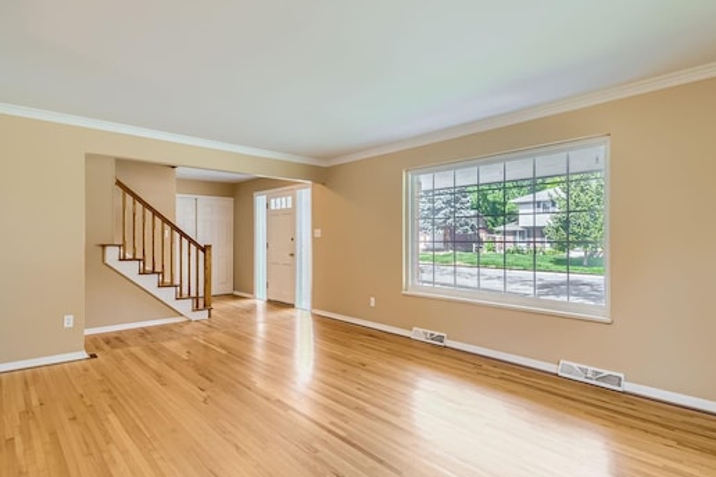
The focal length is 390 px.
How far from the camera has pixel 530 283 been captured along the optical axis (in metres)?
3.91

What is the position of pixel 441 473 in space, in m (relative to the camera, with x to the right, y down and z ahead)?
(0.44, 1.25, 2.08)

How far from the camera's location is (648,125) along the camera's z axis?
3.11 metres

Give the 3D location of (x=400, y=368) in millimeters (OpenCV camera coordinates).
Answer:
(405, 1245, 3768)

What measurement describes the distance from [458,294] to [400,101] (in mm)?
2240

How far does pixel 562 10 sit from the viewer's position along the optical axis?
2118 mm

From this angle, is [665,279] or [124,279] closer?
[665,279]

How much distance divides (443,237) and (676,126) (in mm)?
2354

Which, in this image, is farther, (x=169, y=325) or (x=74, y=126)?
(x=169, y=325)

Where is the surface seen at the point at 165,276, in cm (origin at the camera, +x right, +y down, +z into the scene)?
(-308, 61, 626)

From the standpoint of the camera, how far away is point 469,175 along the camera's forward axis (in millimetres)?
4444

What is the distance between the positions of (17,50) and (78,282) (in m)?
2.28

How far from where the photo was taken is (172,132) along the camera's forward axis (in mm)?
4456

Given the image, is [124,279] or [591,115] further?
[124,279]

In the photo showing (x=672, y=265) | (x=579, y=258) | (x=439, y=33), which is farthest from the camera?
(x=579, y=258)

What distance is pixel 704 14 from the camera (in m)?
2.17

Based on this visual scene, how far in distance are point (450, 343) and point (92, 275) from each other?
4.60 meters

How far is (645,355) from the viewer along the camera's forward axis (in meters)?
3.12

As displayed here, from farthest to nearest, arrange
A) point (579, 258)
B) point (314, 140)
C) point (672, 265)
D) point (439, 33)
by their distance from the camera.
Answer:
point (314, 140), point (579, 258), point (672, 265), point (439, 33)

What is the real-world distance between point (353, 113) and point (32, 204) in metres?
3.17

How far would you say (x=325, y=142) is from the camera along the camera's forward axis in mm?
4972

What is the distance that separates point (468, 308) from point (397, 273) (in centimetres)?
108

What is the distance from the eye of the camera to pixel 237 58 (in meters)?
2.65
